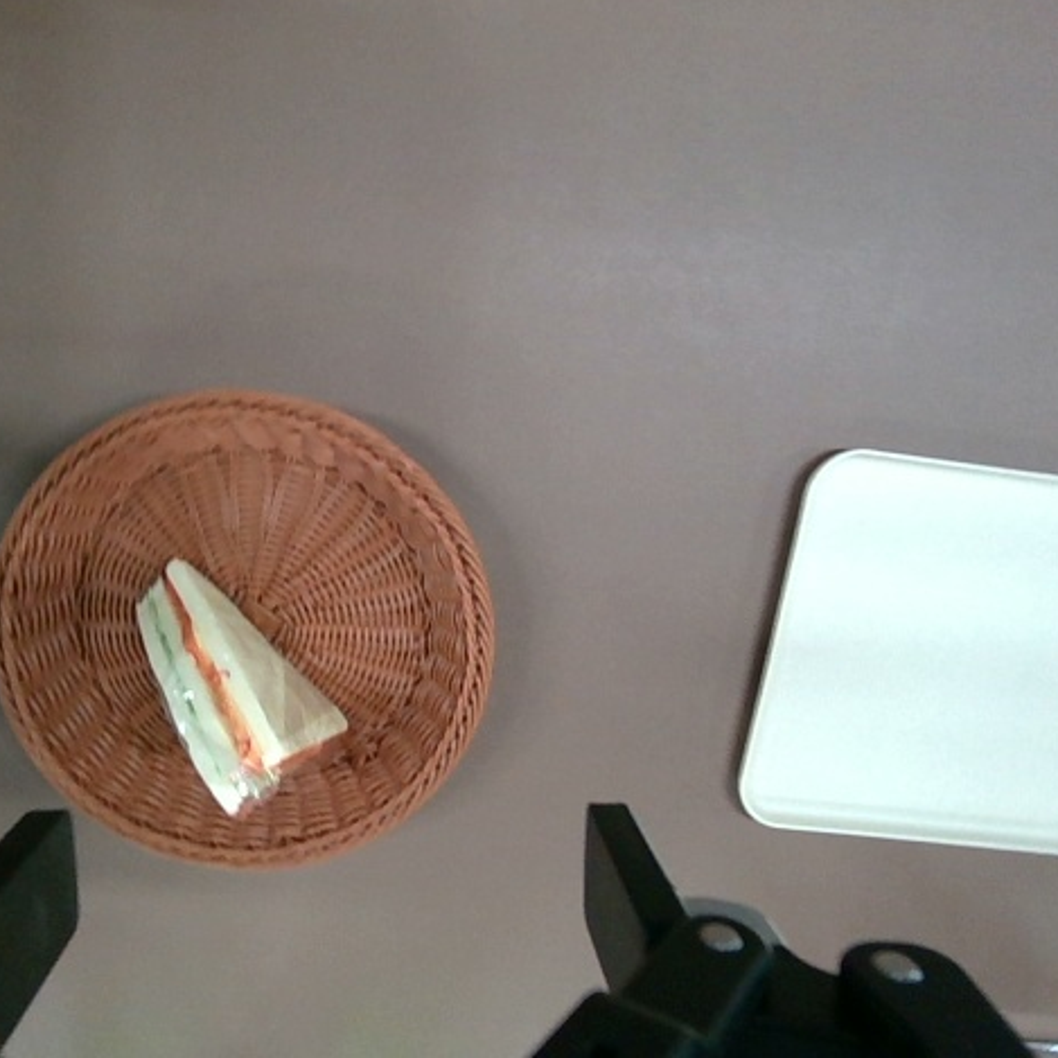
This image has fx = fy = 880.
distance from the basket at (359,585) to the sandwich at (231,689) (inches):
4
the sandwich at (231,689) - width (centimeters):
7
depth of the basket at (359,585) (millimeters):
539
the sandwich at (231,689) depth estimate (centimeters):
47
